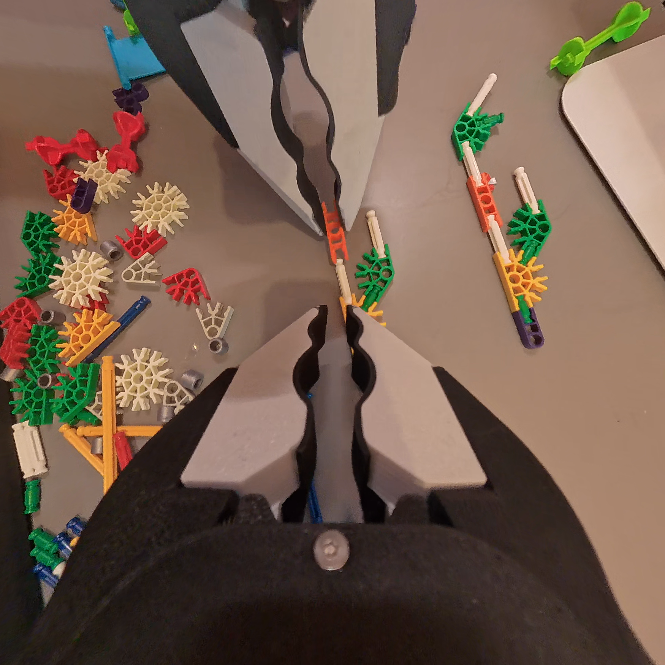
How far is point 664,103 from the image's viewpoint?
199 millimetres

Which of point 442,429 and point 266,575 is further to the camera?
point 442,429

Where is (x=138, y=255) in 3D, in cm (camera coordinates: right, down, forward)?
(-12.7, -4.9, 20.3)

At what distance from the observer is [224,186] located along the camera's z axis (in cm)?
21.5

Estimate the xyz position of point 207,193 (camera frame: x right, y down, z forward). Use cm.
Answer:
(-8.6, -9.5, 21.5)

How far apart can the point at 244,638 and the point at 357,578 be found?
17mm

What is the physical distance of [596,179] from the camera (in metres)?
0.197

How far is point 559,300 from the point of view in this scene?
0.184 metres

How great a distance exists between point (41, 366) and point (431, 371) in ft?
0.773

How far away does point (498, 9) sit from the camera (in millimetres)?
226

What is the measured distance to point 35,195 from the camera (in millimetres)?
224

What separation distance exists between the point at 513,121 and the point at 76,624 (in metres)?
0.294

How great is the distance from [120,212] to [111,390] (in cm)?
12.4

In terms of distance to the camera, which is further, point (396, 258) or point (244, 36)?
point (396, 258)

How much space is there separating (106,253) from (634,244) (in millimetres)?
332

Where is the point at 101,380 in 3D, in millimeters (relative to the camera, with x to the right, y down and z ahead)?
(-144, 31, 193)

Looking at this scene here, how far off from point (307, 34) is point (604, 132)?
0.207 metres

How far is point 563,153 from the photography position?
202mm

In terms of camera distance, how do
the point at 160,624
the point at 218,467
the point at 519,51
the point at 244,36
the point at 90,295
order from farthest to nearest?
the point at 519,51 > the point at 90,295 > the point at 244,36 > the point at 218,467 > the point at 160,624

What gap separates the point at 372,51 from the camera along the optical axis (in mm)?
110

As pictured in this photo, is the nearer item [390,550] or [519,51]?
[390,550]

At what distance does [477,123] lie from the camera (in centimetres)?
20.3

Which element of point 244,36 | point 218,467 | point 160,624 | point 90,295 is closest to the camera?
point 160,624
